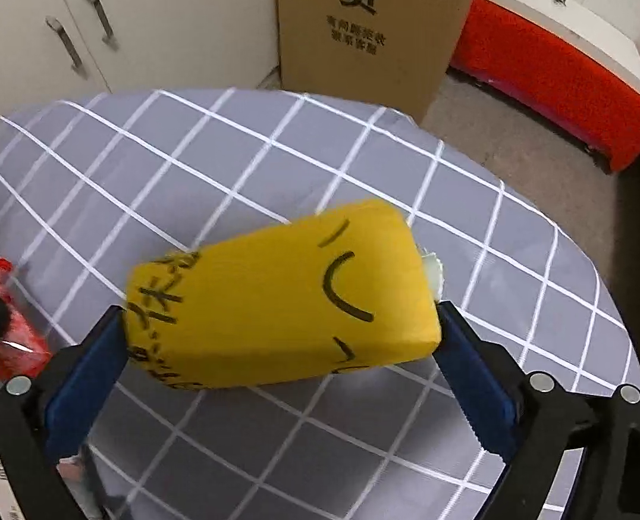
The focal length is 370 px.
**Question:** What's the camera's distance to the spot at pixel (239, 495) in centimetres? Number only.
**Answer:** 12.3

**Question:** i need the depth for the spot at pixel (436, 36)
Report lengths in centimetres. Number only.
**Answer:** 66.1

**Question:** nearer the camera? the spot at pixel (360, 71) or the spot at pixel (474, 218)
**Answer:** spot at pixel (474, 218)

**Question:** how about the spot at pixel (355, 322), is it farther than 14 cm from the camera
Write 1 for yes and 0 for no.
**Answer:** 0

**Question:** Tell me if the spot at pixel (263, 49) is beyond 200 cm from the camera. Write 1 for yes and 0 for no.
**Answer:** 0

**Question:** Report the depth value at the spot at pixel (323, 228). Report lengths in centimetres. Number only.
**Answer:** 11.5

